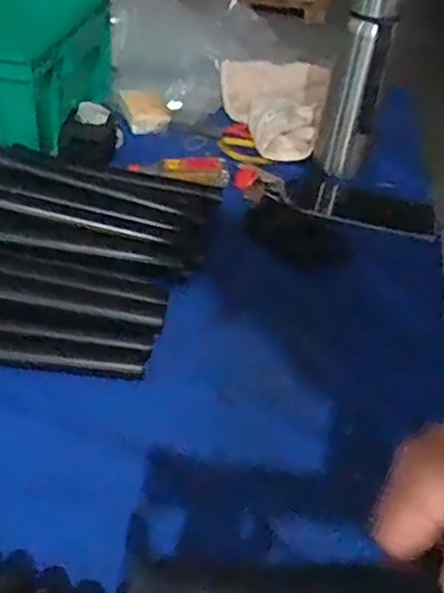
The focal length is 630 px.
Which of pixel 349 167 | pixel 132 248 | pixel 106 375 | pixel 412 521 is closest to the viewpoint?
pixel 412 521

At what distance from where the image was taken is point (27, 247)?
1.986ft

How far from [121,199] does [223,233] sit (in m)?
0.116

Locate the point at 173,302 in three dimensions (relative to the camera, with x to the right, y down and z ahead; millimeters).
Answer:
(-46, 6, 591)

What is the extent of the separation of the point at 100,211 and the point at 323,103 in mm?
375

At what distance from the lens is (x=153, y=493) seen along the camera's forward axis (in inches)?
17.65

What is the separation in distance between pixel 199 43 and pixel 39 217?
0.514 metres

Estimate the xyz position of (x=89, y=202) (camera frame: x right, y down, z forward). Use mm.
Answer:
(-139, -98, 657)

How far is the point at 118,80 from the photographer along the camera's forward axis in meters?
1.070

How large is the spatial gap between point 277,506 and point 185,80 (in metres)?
0.763

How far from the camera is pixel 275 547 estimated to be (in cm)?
42.6

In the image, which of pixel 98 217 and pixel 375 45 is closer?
pixel 98 217

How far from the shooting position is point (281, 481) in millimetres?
468

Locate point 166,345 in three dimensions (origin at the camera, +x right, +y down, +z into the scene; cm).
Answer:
(-5.0, 4.4, 55.4)

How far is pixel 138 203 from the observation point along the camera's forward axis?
0.678m

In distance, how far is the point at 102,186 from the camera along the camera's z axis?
693mm

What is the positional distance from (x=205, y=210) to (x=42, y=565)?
409 millimetres

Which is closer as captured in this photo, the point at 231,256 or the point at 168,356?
the point at 168,356

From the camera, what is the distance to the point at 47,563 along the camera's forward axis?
1.335ft

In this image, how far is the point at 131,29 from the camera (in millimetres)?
1001

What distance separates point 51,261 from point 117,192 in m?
0.123

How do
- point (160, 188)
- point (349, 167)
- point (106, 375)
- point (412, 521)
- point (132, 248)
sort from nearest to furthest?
point (412, 521) < point (106, 375) < point (132, 248) < point (160, 188) < point (349, 167)

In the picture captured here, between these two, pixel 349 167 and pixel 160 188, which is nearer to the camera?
pixel 160 188
